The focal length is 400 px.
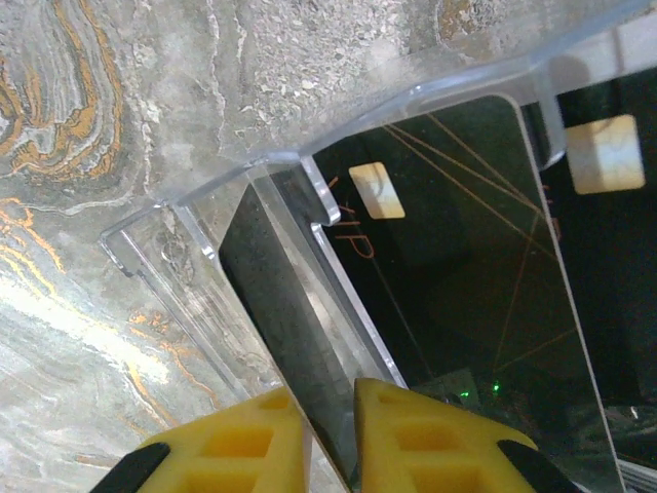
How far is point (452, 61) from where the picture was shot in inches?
5.28

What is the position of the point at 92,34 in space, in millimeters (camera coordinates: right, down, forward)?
(-66, -59, 111)

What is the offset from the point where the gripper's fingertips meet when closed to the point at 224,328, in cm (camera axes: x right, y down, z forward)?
(-4.0, -0.6, 5.3)

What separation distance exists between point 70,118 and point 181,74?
0.034 metres

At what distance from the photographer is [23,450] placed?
0.141 metres

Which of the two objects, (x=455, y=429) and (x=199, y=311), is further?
(x=199, y=311)

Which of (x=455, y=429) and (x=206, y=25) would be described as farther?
(x=206, y=25)

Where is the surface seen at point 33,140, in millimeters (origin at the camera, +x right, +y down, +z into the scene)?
(-86, -31, 115)

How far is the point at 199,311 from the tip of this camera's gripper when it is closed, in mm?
69

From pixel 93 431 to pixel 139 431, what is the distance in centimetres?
1.5

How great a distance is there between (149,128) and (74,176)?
2.7cm

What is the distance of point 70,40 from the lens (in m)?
0.110

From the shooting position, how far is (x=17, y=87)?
110 millimetres

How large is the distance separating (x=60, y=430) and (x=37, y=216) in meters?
0.079

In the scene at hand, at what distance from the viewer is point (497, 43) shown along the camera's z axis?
13.4 cm

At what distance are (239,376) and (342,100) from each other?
0.108m

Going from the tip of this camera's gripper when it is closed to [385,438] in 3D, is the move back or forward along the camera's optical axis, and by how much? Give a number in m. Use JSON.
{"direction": "back", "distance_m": 0.028}

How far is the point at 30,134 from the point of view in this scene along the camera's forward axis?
114 millimetres

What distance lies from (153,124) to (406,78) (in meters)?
0.083

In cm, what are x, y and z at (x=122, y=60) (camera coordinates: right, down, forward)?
(-6.0, -5.4, 11.4)

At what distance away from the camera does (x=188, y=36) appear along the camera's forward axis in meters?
0.117

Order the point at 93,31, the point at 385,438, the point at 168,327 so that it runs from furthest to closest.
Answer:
the point at 168,327 > the point at 93,31 > the point at 385,438

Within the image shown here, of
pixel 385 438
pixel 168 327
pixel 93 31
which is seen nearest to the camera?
pixel 385 438

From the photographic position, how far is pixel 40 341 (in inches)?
5.18

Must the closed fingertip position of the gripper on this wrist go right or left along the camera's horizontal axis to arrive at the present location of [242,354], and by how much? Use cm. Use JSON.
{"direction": "left", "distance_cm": 3.4}

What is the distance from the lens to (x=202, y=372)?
0.490 feet

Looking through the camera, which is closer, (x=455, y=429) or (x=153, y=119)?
(x=455, y=429)
